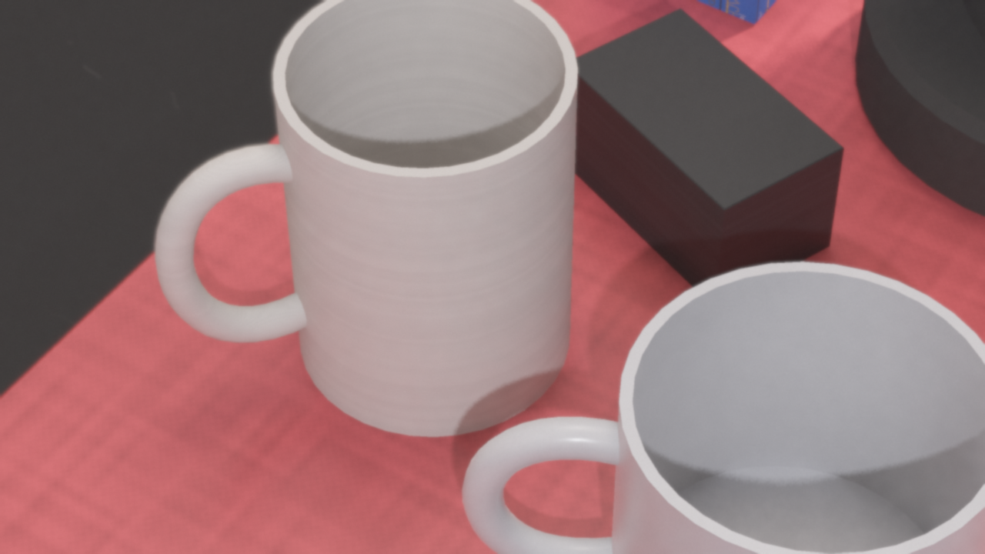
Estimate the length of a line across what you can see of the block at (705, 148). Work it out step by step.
Real size ≈ 5.8 cm
Edges: (630, 227), (768, 83)
Apparent size = √((768 − 630)² + (227 − 83)²) = 199 px
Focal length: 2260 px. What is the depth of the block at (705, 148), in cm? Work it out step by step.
Depth = focal length × real size / apparent size = 2260 × 5.8 / 199 = 65.9 cm
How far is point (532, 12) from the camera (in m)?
0.586
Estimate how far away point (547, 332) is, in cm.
60.9
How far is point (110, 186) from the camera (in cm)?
199.4
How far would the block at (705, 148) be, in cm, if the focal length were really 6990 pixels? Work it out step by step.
Depth = focal length × real size / apparent size = 6990 × 5.8 / 199 = 203.7 cm
